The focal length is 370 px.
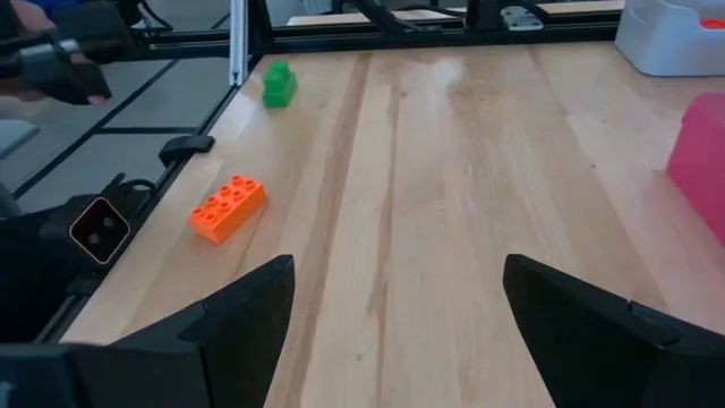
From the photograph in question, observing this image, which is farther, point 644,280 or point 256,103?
point 256,103

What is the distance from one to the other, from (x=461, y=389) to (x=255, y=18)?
0.58 metres

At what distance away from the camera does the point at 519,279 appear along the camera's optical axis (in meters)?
0.10

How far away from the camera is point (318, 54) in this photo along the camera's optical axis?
1.891 ft

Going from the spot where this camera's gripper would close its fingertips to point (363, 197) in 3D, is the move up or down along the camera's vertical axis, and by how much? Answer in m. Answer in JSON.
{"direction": "up", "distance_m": 0.026}

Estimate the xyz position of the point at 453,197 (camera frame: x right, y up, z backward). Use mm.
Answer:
(79, 8, -322)

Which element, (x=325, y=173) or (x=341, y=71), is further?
(x=341, y=71)

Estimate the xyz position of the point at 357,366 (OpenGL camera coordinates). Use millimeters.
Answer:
(-4, -97, -224)

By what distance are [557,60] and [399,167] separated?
310 mm

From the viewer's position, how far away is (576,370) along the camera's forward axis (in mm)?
76

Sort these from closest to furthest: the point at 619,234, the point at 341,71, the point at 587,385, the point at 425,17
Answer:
1. the point at 587,385
2. the point at 619,234
3. the point at 341,71
4. the point at 425,17

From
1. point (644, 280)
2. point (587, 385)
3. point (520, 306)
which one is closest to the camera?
point (587, 385)

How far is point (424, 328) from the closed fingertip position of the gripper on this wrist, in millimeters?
145

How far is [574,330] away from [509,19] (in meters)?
0.59

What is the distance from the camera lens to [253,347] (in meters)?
0.08

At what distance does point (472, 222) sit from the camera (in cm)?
29.9

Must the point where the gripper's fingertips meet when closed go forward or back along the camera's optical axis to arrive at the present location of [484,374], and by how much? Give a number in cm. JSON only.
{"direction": "forward", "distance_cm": 10.5}

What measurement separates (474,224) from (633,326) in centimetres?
23.8

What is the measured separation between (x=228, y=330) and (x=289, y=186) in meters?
0.29

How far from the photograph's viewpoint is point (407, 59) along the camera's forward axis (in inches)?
21.14

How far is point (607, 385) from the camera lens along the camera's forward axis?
0.221 ft

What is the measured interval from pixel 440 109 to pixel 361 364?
30.7 cm

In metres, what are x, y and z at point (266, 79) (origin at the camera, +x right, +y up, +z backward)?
(-0.119, 0.156, -0.453)

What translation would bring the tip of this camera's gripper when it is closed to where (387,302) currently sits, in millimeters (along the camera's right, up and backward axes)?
(7, -47, -145)

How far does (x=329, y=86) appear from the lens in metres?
0.50

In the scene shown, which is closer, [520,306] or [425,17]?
[520,306]

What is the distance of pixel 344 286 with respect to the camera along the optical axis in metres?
0.27
